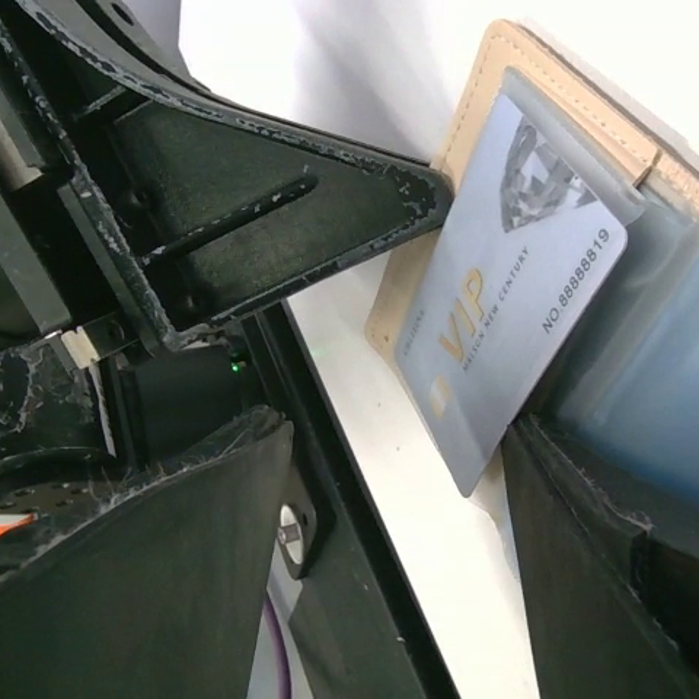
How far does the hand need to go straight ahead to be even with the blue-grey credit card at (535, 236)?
0.020 m
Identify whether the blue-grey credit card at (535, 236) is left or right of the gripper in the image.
Right
